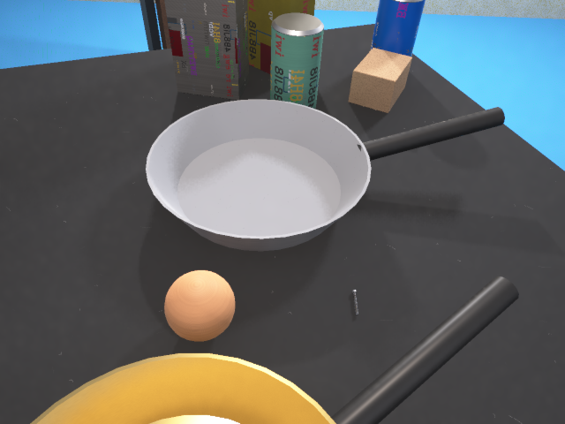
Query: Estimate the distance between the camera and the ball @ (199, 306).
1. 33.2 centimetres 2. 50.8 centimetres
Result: 1. 33.2 centimetres
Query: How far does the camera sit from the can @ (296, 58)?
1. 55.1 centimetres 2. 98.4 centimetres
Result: 1. 55.1 centimetres
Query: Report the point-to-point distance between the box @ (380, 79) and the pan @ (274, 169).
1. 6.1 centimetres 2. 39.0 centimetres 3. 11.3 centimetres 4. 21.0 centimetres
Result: 4. 21.0 centimetres
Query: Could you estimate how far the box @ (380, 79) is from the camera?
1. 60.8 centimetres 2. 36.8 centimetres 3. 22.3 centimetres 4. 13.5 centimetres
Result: 1. 60.8 centimetres
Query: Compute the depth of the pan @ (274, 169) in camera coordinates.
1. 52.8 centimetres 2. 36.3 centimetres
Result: 1. 52.8 centimetres
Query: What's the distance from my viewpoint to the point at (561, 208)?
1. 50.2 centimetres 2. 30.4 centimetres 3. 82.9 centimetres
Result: 1. 50.2 centimetres
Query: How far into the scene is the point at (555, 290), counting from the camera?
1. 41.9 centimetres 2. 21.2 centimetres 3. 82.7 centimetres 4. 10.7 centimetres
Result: 1. 41.9 centimetres
